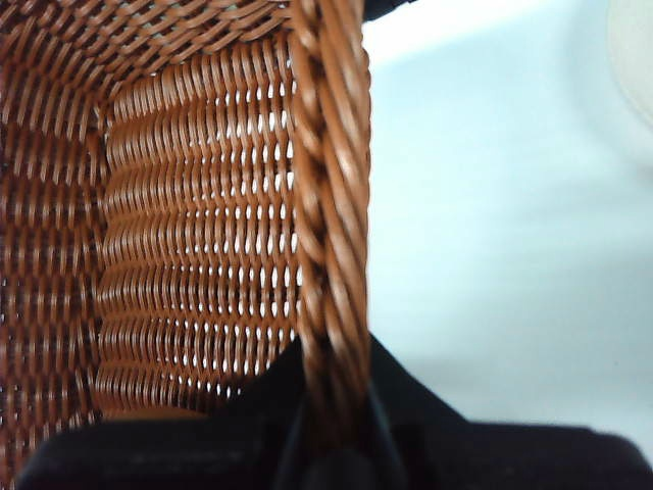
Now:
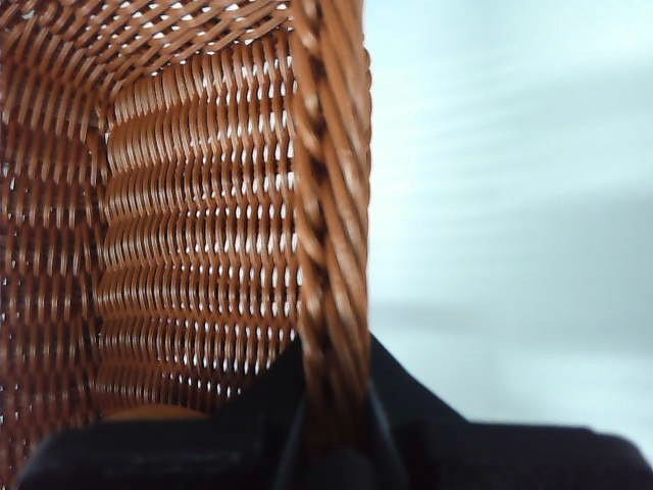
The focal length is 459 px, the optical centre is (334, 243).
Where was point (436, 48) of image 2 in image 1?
[415, 202]
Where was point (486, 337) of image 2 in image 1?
hidden
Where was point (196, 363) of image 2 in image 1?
moved
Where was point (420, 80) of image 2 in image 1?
[402, 227]
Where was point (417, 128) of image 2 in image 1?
[400, 268]
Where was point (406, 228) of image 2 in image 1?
hidden
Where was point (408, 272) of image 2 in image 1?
hidden
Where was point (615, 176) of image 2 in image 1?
[567, 324]
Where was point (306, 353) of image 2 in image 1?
on the gripper
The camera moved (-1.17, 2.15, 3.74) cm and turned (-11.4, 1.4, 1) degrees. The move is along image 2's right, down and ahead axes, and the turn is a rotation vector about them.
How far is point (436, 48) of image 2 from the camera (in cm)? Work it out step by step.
Same point in image 1: (415, 202)
Lens distortion: small
With the camera's turn undone = (415, 202) rotated by (11.4, -1.4, -1) degrees = (405, 106)
Disparity in y = 106 - 48 = 58 px
Pixels from centre = 106 - 243 = -137 px
Depth = (focal length * move down - pixels from centre * move ahead) / disparity = (459 * 2.15 - (-137) * 3.74) / 58 = (986.85 - (-512.38)) / 58 = 1499.23 / 58 = 25.8 cm
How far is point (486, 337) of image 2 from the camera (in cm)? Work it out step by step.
Same point in image 1: hidden, so can't triangulate
Depth by eye ~ 22.9 cm
